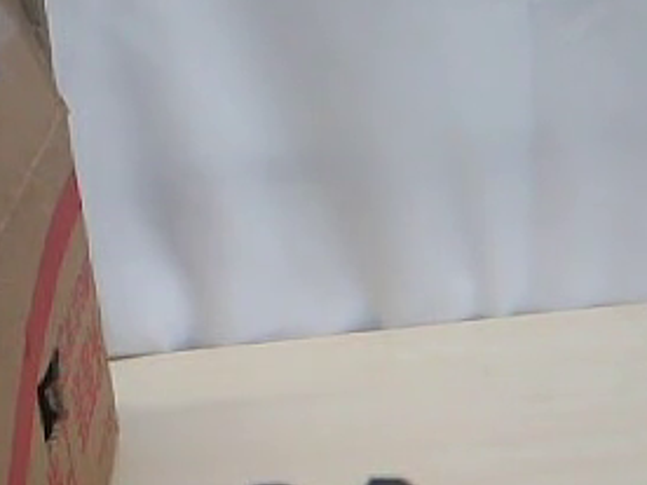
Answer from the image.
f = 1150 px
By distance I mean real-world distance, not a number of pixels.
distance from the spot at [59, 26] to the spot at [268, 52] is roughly 11.4 cm
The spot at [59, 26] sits 63.3 cm from the camera.
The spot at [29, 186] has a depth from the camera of 43.4 cm.
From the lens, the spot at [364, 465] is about 54.8 cm away.
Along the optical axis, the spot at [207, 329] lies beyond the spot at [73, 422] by 21.8 cm.
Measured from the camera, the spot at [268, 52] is 64.0 cm away.
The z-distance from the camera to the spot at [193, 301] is 69.1 cm.
